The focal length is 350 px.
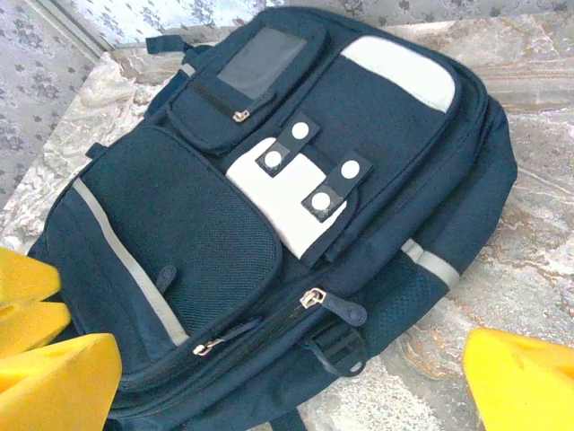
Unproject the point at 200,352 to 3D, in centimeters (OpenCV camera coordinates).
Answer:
(-5.5, 8.5, 21.6)

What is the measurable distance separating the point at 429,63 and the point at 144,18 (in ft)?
1.646

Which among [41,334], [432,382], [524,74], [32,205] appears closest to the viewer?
[41,334]

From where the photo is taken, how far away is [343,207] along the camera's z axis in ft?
0.783

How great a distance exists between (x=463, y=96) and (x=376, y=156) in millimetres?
77

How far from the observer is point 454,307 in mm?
251

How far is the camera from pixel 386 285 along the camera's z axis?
23.4cm

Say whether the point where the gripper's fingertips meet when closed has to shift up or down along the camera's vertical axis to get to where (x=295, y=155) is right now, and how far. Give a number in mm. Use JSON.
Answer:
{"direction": "up", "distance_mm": 82}

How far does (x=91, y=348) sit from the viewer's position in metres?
0.083

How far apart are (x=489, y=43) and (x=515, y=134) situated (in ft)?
0.354

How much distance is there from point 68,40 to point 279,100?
1.913ft

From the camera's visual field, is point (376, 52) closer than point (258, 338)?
No

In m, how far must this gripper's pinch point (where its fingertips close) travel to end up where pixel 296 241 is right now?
0.149

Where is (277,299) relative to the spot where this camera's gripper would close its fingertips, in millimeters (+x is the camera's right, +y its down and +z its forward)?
(-8, 19, 135)

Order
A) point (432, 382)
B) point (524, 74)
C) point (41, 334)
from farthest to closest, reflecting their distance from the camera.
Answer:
point (524, 74), point (432, 382), point (41, 334)

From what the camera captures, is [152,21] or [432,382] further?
[152,21]

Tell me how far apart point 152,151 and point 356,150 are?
18.4 cm

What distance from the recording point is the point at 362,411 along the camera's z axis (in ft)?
0.812

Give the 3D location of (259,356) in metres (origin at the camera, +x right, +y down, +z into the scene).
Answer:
(-0.019, 0.090, 0.224)

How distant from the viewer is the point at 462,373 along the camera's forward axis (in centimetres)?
23.3

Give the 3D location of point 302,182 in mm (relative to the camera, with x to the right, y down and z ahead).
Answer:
(10, -24, 261)

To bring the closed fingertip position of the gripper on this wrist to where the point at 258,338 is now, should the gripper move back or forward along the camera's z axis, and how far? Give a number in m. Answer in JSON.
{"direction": "forward", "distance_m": 0.129}

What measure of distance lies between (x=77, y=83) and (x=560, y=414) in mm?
826

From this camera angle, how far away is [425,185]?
23.1 centimetres

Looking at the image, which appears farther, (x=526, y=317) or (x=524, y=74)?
(x=524, y=74)

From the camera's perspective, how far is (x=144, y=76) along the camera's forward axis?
22.32 inches

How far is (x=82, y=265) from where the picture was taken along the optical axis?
27.1 centimetres
